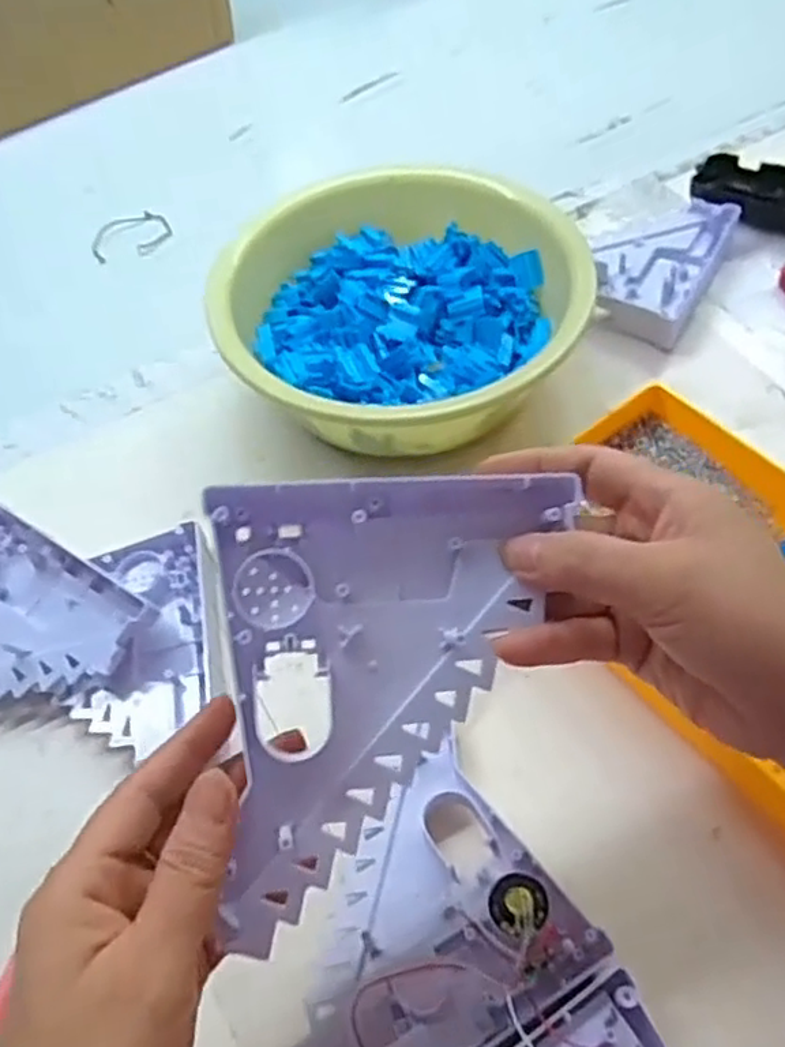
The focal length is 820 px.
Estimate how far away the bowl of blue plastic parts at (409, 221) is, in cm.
54.5
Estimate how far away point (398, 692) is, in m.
0.287
